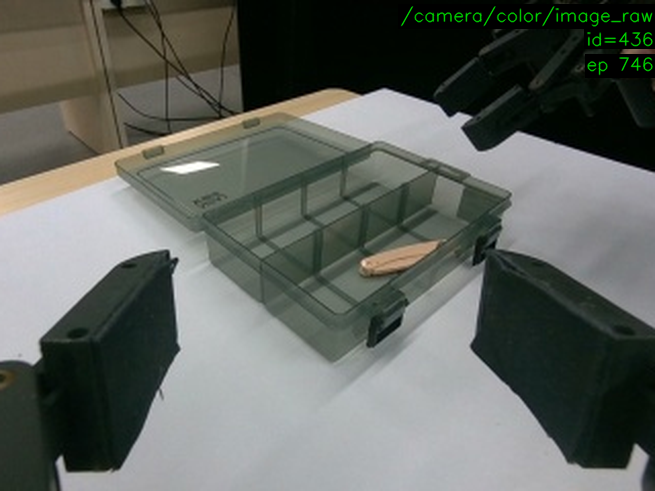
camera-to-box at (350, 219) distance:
31.5cm
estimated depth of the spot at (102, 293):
7.5cm
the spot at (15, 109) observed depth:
129.6cm
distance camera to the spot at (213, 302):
28.8cm
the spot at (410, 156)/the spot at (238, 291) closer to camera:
the spot at (238, 291)
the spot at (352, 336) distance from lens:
24.9cm
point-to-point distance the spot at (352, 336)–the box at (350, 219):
9.6cm
